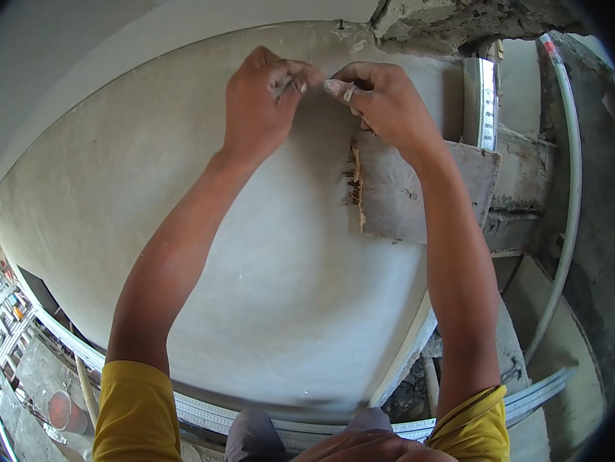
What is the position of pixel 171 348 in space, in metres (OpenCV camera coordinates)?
(-0.449, 0.396, 0.623)

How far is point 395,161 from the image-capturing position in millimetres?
267

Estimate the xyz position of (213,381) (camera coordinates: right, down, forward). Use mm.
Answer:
(-353, 581, 721)

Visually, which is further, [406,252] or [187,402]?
[187,402]

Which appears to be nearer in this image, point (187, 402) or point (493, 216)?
point (187, 402)

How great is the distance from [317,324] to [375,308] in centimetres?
12.6

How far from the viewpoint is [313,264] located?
1.252 ft

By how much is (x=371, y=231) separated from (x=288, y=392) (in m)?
0.69

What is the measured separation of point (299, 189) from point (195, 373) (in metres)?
0.82

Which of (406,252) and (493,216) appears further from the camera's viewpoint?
(493,216)

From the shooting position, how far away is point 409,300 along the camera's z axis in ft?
1.36

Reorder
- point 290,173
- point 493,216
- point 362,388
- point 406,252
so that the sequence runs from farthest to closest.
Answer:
point 493,216, point 362,388, point 406,252, point 290,173

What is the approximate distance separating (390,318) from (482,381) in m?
0.28

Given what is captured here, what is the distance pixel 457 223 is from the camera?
0.625 feet

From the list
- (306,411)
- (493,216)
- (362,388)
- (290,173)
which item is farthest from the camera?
(493,216)

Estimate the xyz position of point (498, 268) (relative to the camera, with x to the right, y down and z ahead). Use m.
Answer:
(1.373, 0.260, 1.268)

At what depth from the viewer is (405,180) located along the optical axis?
0.28 meters

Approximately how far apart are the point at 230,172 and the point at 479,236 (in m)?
0.26

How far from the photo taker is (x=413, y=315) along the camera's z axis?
1.425 ft

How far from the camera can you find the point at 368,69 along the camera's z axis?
0.609ft

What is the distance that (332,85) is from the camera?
202 millimetres

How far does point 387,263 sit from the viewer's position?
1.202 ft

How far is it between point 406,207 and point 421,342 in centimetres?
32.2
